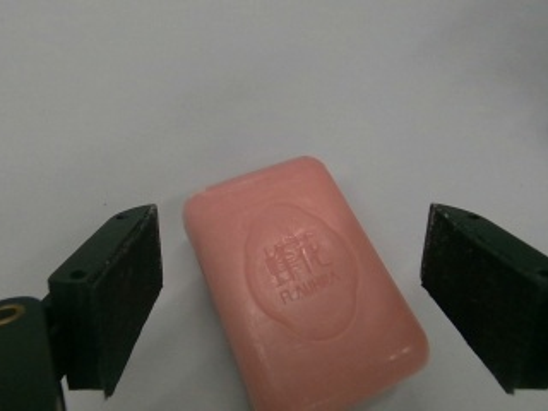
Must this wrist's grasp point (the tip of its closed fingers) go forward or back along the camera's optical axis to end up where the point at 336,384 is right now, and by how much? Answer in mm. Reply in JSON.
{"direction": "back", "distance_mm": 17}

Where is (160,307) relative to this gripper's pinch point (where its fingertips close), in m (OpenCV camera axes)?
(-0.043, 0.029, 0.013)

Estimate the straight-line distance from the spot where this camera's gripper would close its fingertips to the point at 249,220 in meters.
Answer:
0.012

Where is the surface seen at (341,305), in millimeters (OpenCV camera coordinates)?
(18, 28, 104)

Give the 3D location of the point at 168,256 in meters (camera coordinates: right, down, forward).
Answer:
(-0.039, 0.019, 0.135)

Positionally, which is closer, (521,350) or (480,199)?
(521,350)

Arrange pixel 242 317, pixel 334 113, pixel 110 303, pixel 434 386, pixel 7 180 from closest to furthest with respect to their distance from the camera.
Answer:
pixel 110 303
pixel 242 317
pixel 434 386
pixel 7 180
pixel 334 113

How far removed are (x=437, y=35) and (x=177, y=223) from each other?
174 mm

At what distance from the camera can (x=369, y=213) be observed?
150 mm

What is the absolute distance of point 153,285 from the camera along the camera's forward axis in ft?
0.281

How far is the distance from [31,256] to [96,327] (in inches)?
3.57

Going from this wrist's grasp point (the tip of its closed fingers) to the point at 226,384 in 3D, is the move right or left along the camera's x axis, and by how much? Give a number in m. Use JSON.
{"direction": "left", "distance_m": 0.019}

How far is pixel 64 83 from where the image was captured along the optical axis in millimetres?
171

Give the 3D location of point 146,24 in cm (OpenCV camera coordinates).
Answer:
(-6.9, -9.7, 19.5)

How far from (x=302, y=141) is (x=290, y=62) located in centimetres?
5.0

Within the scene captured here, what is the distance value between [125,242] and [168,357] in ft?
0.201

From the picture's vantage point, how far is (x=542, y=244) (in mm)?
150

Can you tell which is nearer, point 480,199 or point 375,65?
point 480,199

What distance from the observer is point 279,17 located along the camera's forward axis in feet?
0.672

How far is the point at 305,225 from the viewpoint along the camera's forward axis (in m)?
0.114

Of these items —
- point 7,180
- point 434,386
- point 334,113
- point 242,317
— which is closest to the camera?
point 242,317

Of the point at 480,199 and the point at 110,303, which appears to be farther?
the point at 480,199

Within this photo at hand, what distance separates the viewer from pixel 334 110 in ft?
0.574

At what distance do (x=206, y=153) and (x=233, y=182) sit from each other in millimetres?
42

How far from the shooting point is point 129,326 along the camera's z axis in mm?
73

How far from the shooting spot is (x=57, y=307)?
61 mm

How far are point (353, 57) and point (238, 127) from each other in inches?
2.98
